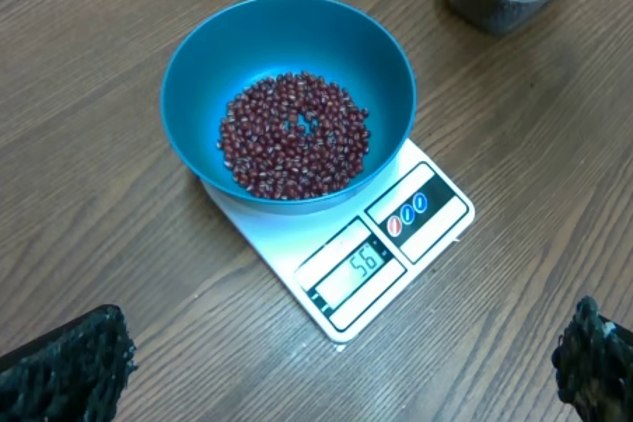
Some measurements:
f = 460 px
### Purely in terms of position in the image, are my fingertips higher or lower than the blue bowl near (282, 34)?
Lower.

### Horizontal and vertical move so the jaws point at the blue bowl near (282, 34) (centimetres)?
5.6 cm left; 1.1 cm up.

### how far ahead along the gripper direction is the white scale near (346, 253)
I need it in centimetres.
Around 20.6 cm.

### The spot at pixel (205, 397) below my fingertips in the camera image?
Yes.

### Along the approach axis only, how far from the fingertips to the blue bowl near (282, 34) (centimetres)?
Around 29.7 cm.

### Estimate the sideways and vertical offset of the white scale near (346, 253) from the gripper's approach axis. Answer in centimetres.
0.5 cm left; 13.1 cm down.

